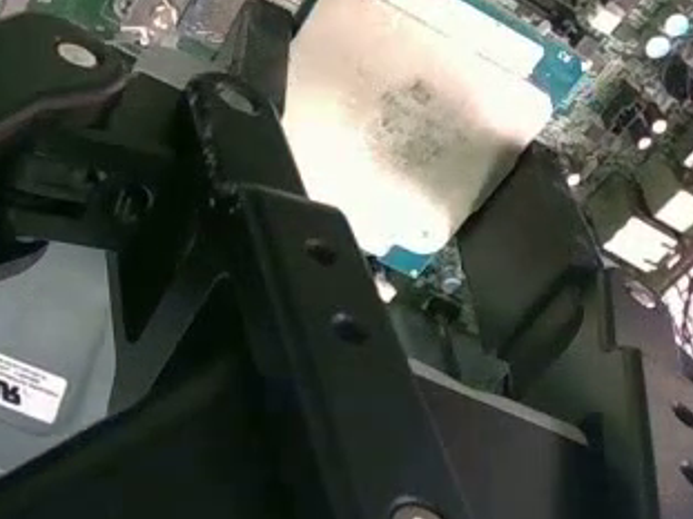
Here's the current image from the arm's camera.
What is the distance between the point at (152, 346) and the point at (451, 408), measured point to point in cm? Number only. 3.4
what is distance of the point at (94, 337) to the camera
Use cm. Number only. 27.9
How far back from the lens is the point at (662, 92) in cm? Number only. 31.1
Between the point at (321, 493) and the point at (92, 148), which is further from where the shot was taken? point at (92, 148)
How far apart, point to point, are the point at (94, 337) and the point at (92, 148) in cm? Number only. 19.0
